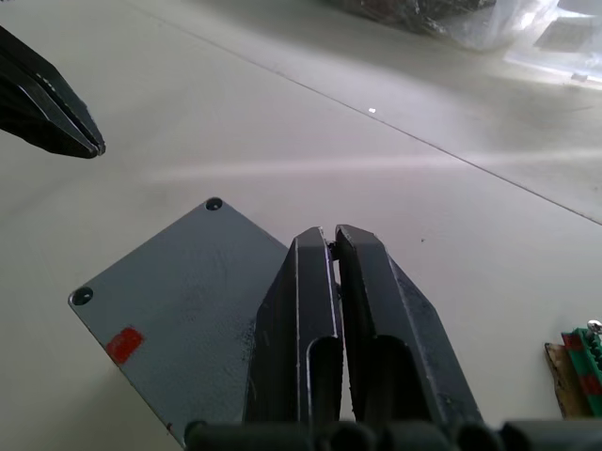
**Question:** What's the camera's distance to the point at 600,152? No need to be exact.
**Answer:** 26 cm

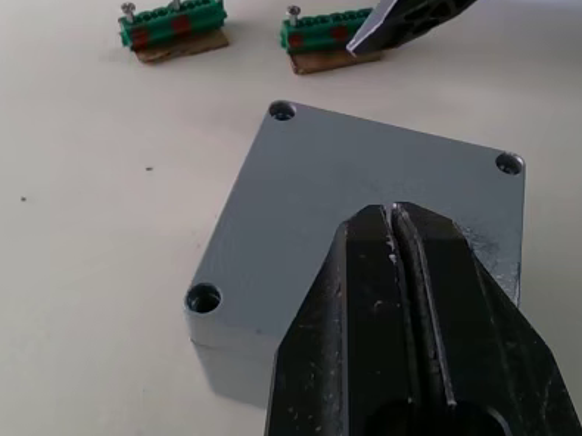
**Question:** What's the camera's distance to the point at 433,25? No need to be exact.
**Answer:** 23 cm

